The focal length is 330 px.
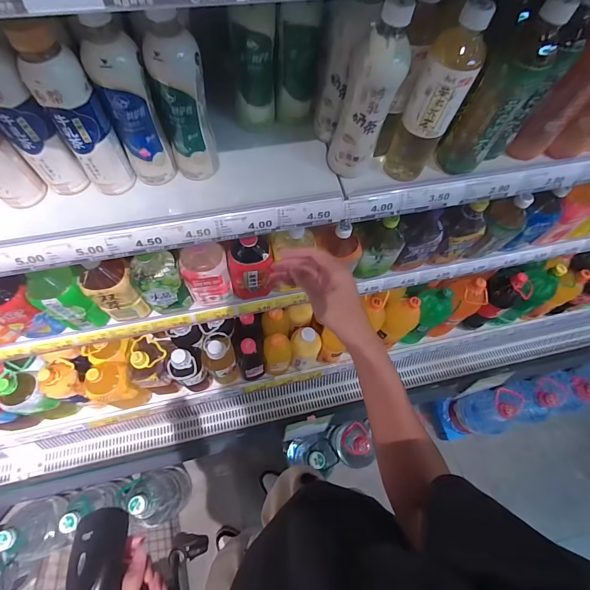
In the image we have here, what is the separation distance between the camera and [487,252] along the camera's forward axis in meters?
0.82

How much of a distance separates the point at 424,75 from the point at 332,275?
0.26 m

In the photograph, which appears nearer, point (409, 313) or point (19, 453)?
point (409, 313)

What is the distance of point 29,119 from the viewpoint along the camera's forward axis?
1.215 ft

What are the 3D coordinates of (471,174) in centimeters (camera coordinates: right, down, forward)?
(27.6, -18.9, 53.2)

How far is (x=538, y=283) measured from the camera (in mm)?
1023

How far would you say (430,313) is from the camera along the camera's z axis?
0.99 meters

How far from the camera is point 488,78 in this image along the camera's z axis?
41.7 centimetres

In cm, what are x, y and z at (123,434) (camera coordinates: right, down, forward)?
(-56.5, 45.6, 107.1)

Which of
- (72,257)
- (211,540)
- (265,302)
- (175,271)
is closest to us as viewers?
(72,257)

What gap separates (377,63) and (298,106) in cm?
19.4

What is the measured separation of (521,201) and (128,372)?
980 millimetres

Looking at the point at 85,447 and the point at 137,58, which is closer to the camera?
the point at 137,58

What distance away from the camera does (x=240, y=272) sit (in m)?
0.65

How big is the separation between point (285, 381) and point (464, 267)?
0.63 meters

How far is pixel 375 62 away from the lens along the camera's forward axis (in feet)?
1.20

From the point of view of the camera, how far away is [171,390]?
104.5cm

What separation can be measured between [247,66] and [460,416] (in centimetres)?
135.8

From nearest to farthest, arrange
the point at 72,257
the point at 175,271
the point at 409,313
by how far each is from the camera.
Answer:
the point at 72,257
the point at 175,271
the point at 409,313

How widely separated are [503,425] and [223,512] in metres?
1.16

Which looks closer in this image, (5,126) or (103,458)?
(5,126)

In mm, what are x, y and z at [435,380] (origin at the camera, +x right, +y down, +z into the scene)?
(496, 303, 1197)

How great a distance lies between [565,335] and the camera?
4.257ft
